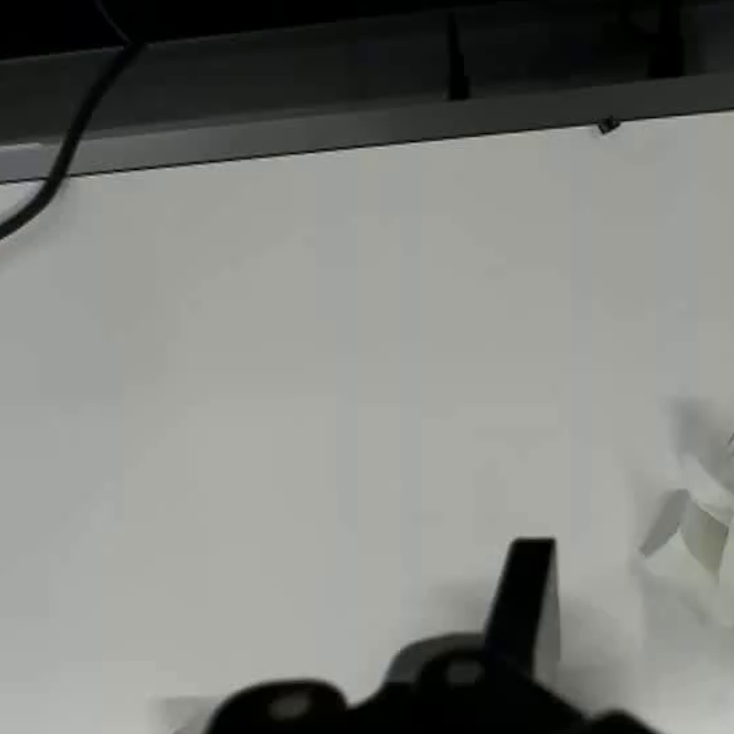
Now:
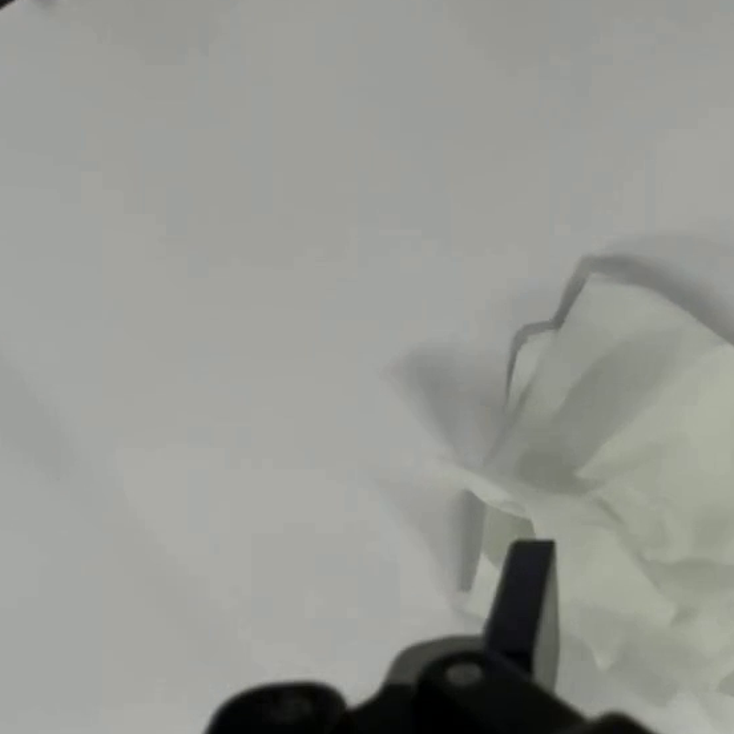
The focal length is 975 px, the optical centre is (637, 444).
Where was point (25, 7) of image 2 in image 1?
[586, 133]
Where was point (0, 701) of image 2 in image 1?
[322, 505]
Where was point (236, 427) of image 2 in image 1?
[566, 397]
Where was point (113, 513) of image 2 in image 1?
[465, 417]
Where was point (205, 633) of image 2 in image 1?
[474, 514]
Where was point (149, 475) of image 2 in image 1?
[500, 403]
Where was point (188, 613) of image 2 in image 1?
[471, 497]
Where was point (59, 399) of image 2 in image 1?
[475, 338]
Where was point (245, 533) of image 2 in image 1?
[535, 462]
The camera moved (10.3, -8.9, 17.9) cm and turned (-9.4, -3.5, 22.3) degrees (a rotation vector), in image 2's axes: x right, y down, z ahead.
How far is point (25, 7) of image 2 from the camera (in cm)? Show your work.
Same point in image 1: (586, 133)
Lens distortion: small
Corrected for the turn = (586, 133) rotated by (9.4, 3.5, -22.3) degrees = (490, -13)
Disparity in x = 490 − 25 = 465 px
Pixels from centre = 490 − 637 = -147 px
Depth = (focal length × move right − pixels from centre × move ahead) ÷ disparity = (975 × 10.3 − (-147) × 17.9) ÷ 465 = (10042.5 − (-2631.3)) ÷ 465 = 12673.8 ÷ 465 = 27.3 cm
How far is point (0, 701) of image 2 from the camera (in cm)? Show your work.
Same point in image 1: (322, 505)
Lens distortion: small
Corrected for the turn = (322, 505) rotated by (9.4, 3.5, -22.3) degrees = (402, 450)
Disparity in x = 402 − 0 = 402 px
Pixels from centre = 402 − 637 = -235 px
Depth = (focal length × move right − pixels from centre × move ahead) ÷ disparity = (975 × 10.3 − (-235) × 17.9) ÷ 402 = (10042.5 − (-4206.5)) ÷ 402 = 14249 ÷ 402 = 35.4 cm
